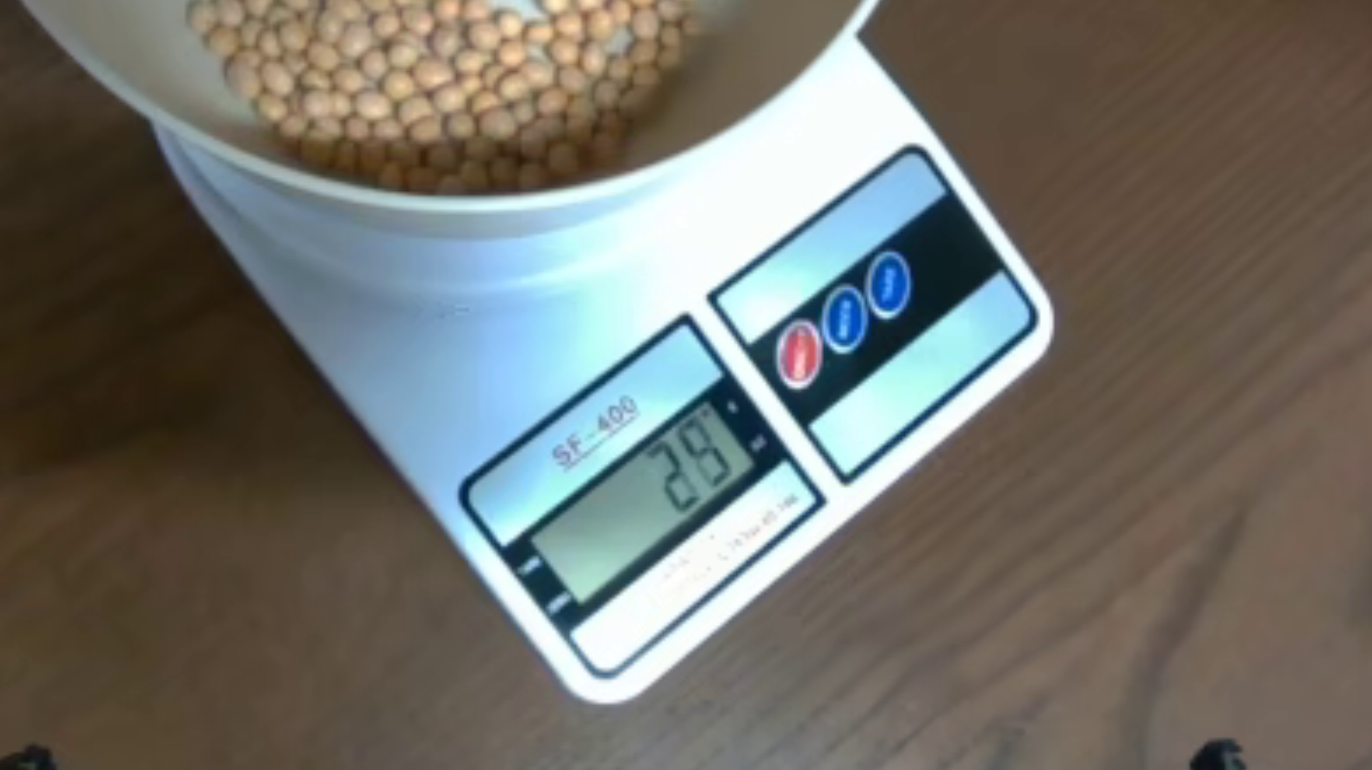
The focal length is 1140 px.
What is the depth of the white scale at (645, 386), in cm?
27.5
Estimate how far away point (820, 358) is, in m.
0.271
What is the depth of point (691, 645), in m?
0.259
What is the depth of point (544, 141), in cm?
23.9
